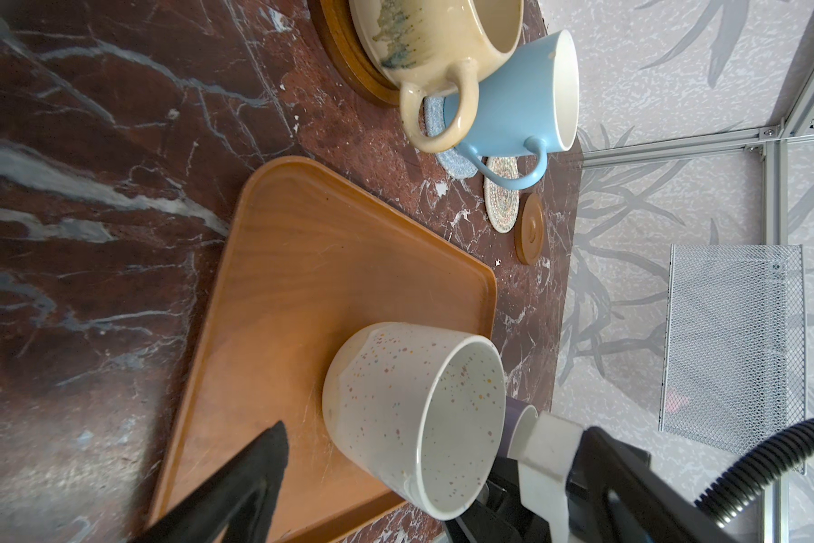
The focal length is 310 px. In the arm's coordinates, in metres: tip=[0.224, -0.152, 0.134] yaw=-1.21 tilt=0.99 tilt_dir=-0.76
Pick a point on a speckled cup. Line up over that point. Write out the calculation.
Speckled cup: pixel (413, 413)
Where the gripper would land: (245, 358)
Error right in the picture ≈ 0.036 m
Error up in the picture ≈ -0.018 m
Picture right, in the arm's axes = (cos(yaw), sin(yaw)) = (cos(-1.21), sin(-1.21)) = (0.353, -0.936)
Picture up, in the arm's axes = (-sin(yaw), cos(yaw)) = (0.936, 0.353)
Move = error right * picture right + error up * picture up = 0.036 * (0.353, -0.936) + (-0.018) * (0.936, 0.353) = (-0.004, -0.040) m
Goal = tip + move = (0.224, -0.152) + (-0.004, -0.040) = (0.220, -0.192) m
Length of the move = sqrt((-0.004)^2 + (-0.040)^2) = 0.040 m
Lined up before moving (within 0.02 m)? 0.040 >= 0.02, so no
